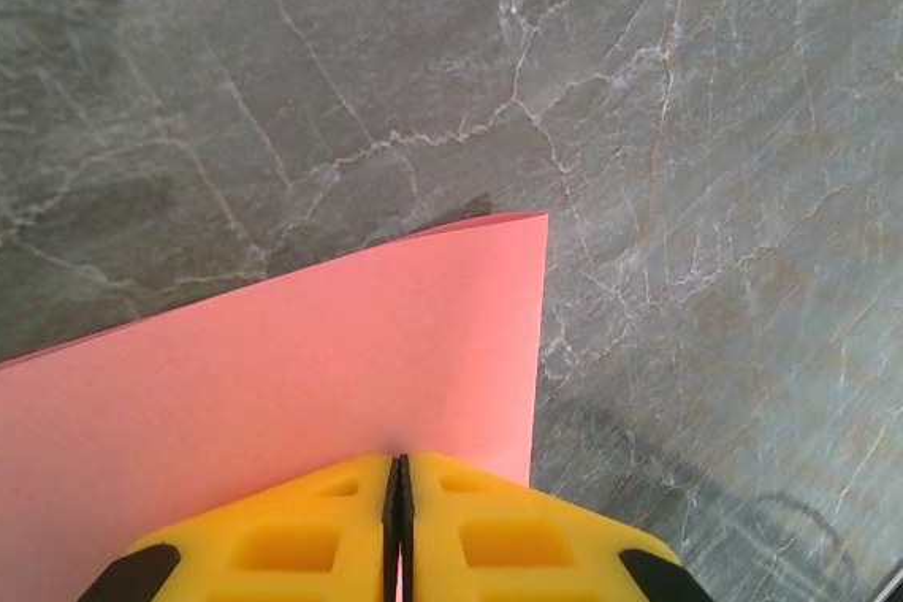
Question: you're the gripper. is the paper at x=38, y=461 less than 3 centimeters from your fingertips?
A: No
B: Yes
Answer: A

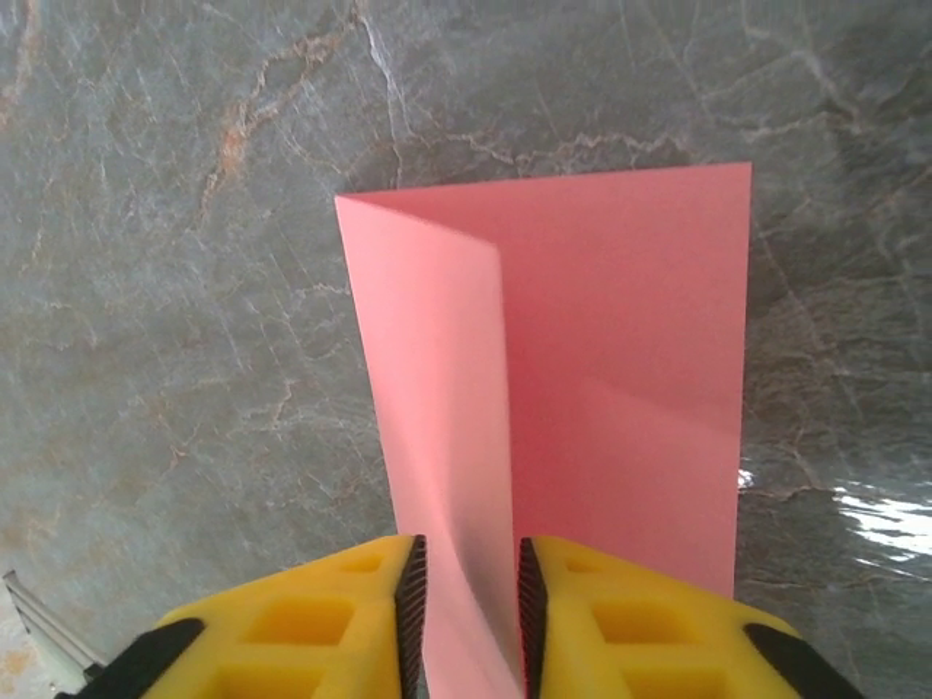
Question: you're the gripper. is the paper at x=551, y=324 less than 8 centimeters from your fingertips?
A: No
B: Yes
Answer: B

